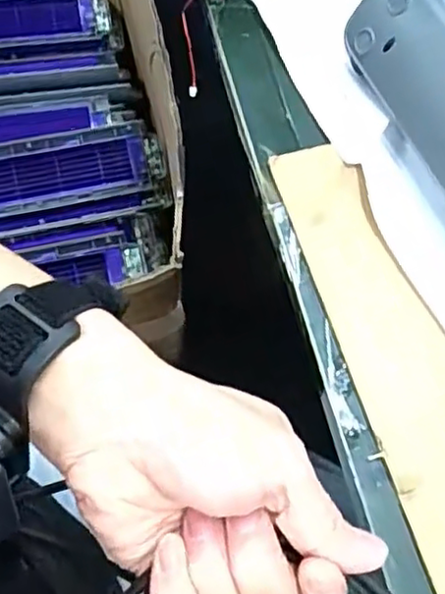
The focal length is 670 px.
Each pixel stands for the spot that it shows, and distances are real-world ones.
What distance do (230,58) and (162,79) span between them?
0.25 metres

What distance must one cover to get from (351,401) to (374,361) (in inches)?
0.95

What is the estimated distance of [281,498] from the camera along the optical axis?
0.774ft

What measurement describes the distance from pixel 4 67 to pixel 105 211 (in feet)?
0.86

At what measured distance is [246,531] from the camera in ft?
0.79

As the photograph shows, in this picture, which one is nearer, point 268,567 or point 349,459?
point 268,567

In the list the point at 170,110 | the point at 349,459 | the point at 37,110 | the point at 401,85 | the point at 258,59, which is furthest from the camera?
the point at 37,110

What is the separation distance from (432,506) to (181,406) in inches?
5.71

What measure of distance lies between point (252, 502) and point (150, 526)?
40 mm

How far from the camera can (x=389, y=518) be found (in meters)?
0.31

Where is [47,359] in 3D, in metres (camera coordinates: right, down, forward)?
(-0.062, 0.022, 0.242)

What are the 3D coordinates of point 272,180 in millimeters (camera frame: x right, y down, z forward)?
(29, -68, 379)

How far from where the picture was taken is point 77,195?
0.74 meters

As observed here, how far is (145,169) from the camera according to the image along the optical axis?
75.8 cm

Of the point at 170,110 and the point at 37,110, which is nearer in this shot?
the point at 170,110

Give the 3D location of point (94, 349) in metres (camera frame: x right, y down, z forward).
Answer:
(-0.047, 0.019, 0.250)

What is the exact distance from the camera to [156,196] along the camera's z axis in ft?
2.47

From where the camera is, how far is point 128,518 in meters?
0.24

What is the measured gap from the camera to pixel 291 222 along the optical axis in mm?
365

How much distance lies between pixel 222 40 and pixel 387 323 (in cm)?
21.4

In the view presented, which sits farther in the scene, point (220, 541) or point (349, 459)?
point (349, 459)

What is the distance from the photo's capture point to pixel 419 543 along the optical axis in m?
0.31

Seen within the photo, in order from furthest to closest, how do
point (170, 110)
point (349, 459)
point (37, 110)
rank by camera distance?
point (37, 110) → point (170, 110) → point (349, 459)
